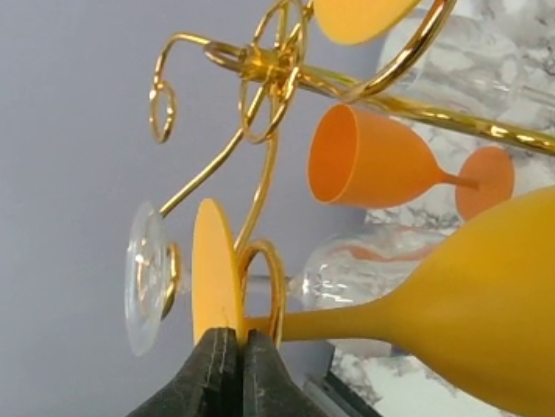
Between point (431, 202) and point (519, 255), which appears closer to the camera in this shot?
point (519, 255)

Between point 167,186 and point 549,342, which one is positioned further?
point 167,186

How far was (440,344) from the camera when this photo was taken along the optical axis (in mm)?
172

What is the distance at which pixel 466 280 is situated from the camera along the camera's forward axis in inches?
6.77

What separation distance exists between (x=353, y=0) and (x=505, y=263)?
0.082 meters

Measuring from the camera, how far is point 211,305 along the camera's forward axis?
0.162m

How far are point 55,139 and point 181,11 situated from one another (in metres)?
0.194

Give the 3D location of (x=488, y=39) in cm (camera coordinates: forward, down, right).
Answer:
(41.3, -10.9, 13.8)

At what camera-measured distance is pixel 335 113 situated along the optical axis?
52.1 cm

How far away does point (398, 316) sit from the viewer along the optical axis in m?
0.174

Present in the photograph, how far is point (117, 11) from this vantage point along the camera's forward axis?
2.153 feet

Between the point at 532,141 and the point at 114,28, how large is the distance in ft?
1.606

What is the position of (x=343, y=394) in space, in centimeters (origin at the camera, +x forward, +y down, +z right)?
(74.0, 23.0, 8.2)

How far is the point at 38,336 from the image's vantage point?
0.669 m

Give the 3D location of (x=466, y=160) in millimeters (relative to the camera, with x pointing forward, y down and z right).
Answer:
(604, -46, 184)

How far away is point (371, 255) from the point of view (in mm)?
306

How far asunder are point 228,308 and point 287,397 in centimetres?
5.3

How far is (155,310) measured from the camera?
0.868 feet

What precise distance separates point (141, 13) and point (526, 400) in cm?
59.8

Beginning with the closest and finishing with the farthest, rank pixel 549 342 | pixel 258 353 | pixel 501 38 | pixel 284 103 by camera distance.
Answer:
1. pixel 258 353
2. pixel 549 342
3. pixel 284 103
4. pixel 501 38

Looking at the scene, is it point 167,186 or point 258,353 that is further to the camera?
point 167,186

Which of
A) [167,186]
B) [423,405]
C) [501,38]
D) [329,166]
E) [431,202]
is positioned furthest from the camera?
[167,186]

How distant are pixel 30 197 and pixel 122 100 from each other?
0.143 metres
